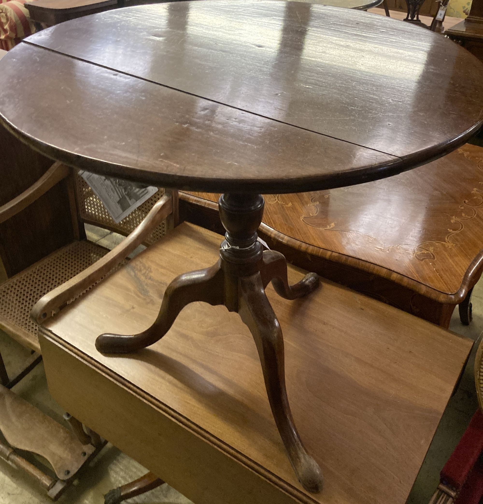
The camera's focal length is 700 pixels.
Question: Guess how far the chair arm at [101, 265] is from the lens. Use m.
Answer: About 1.58 m

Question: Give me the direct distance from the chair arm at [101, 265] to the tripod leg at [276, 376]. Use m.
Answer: About 0.50 m

